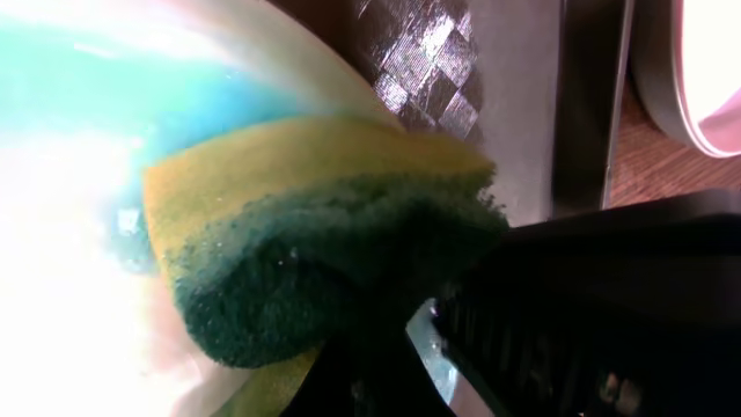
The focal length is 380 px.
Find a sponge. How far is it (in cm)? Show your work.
Pixel: (315, 210)
Edges: (293, 120), (358, 310)
Size in the image = sqrt((358 - 293)^2 + (310 - 120)^2) = 201 px
Physical size ≈ 4.6 cm
Distance from the camera = focal length * physical size / size in the image = 380 * 4.6 / 201 = 8.7 cm
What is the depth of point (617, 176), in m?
0.173
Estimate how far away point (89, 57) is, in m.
0.070
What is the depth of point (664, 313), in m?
0.047
